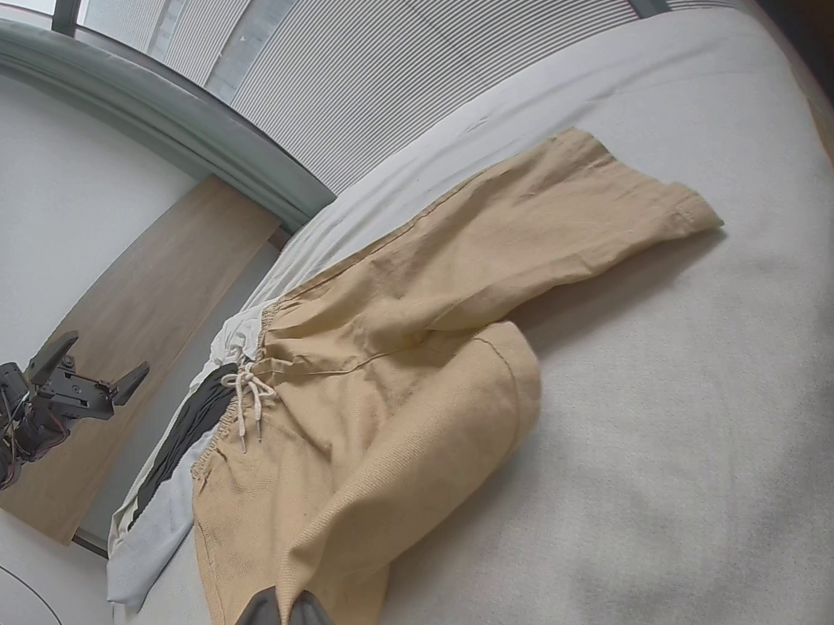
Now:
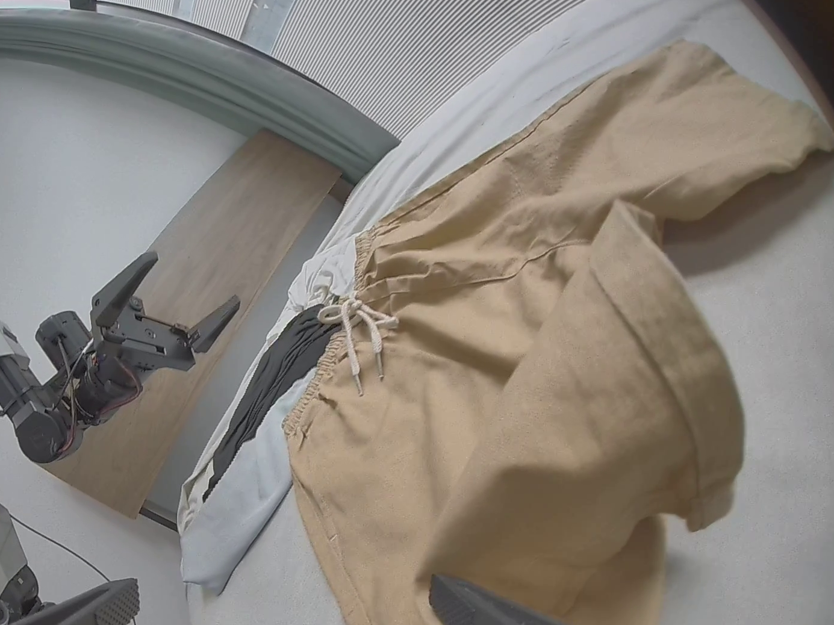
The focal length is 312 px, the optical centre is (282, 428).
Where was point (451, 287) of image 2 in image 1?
[309, 374]
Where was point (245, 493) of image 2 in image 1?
[161, 526]
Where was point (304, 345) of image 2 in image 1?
[215, 400]
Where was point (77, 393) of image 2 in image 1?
[16, 433]
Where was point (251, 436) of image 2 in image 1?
[168, 476]
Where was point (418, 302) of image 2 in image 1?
[288, 382]
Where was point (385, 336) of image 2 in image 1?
[266, 406]
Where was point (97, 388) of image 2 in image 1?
[33, 431]
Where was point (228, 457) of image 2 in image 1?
[149, 494]
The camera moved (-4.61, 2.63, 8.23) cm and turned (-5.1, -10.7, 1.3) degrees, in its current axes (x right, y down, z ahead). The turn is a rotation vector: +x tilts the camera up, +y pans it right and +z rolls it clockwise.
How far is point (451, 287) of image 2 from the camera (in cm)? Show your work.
Match in image 1: (309, 374)
Lens distortion: too large to triangulate
Depth by eye ≈ 20.4 cm
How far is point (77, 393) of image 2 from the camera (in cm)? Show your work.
Match in image 1: (16, 433)
Lens distortion: too large to triangulate
Depth by eye ≈ 30.1 cm
